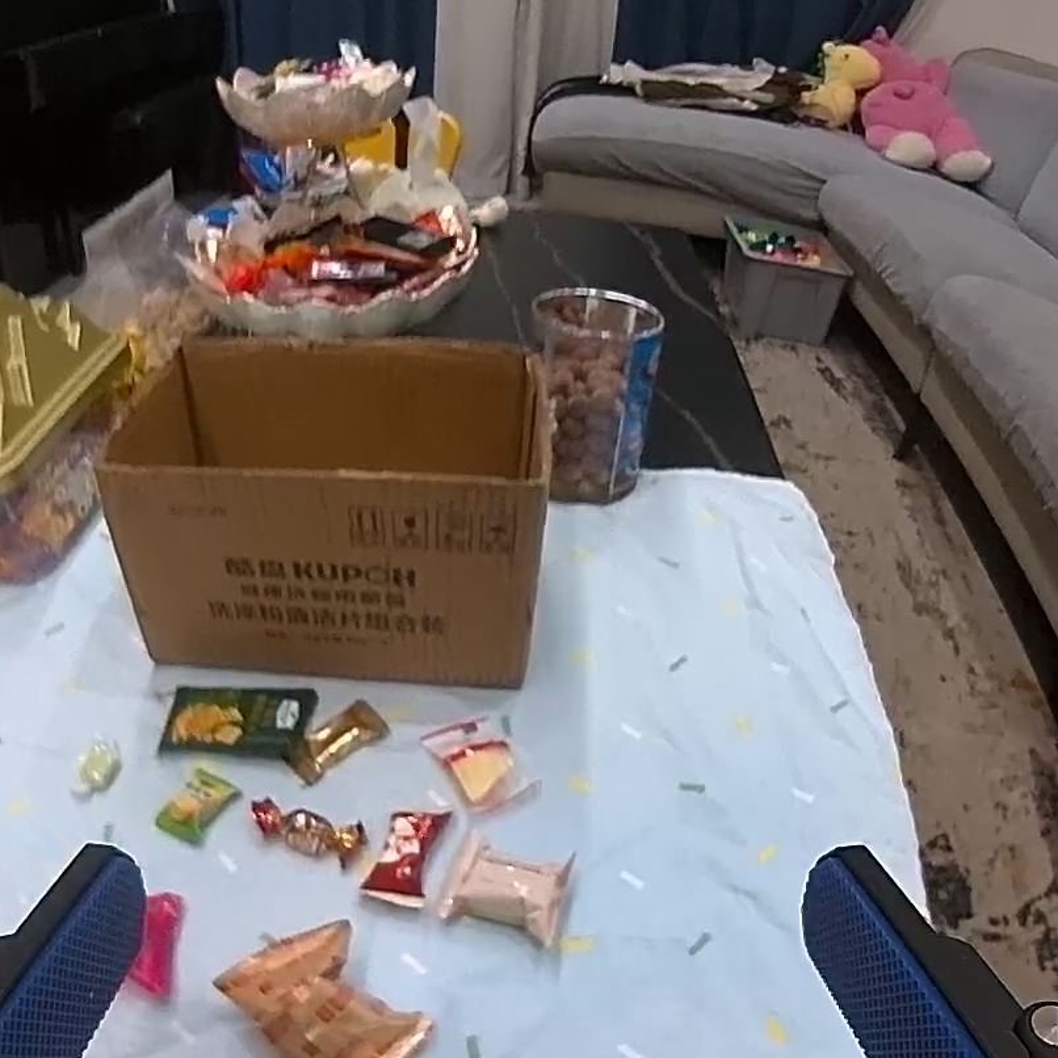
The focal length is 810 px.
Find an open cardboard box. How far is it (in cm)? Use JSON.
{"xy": [334, 521], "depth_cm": 39.2}
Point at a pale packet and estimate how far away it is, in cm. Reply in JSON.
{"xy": [508, 884], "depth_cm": 36.3}
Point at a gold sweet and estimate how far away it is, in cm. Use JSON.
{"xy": [338, 738], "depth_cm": 44.3}
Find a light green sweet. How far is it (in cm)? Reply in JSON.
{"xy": [194, 804], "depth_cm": 40.0}
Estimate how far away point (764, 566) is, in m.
0.56
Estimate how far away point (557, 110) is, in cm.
184.4
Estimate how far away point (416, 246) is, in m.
0.69
